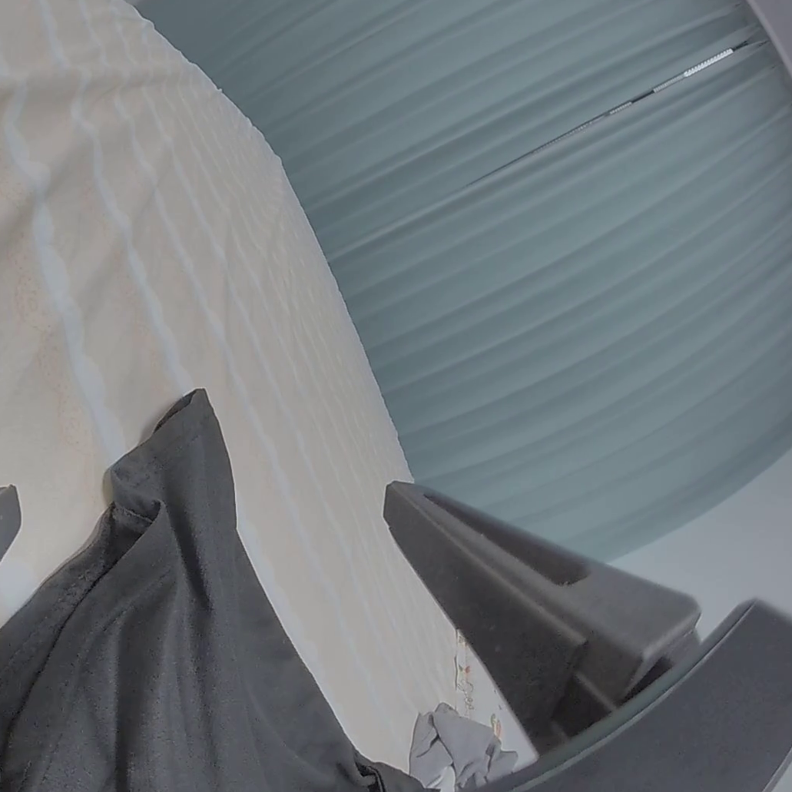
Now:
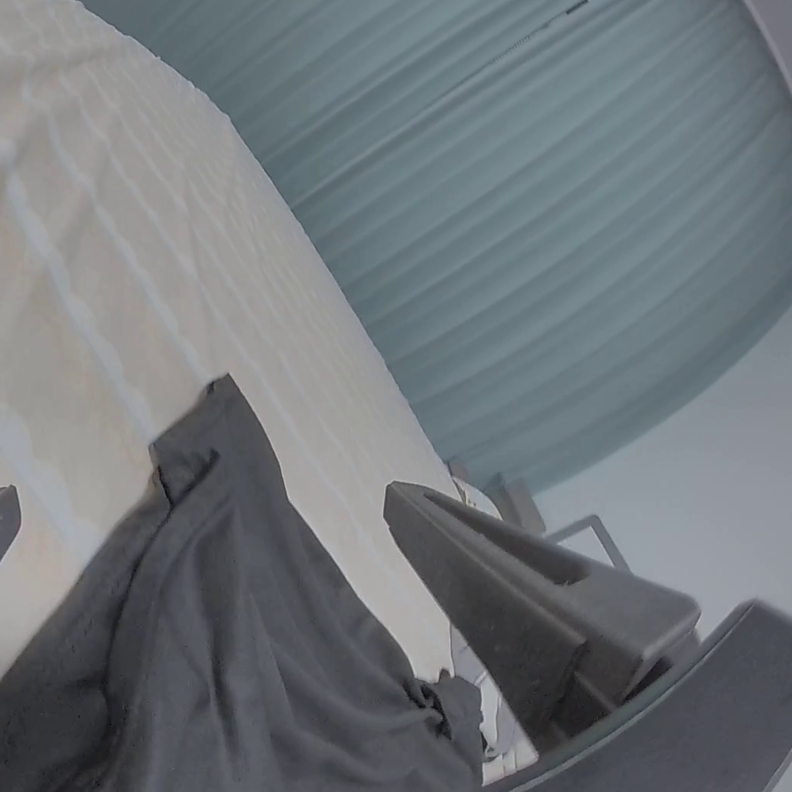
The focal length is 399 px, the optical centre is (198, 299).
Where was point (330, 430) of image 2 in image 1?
[333, 516]
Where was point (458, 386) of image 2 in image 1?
[466, 468]
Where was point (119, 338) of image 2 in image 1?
[128, 411]
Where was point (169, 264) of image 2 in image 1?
[196, 324]
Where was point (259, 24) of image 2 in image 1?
[323, 72]
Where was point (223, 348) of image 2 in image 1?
[237, 422]
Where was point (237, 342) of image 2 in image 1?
[254, 417]
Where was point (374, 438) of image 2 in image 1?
[375, 522]
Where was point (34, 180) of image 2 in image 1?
[64, 216]
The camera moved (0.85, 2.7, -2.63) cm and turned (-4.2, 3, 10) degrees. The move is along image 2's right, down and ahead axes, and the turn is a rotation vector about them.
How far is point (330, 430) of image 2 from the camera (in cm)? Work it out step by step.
Match in image 1: (333, 516)
Lens distortion: too large to triangulate
Estimated depth: about 43.9 cm
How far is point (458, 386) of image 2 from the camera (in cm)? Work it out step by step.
Match in image 1: (466, 468)
Lens distortion: too large to triangulate
Estimated depth: about 142.8 cm
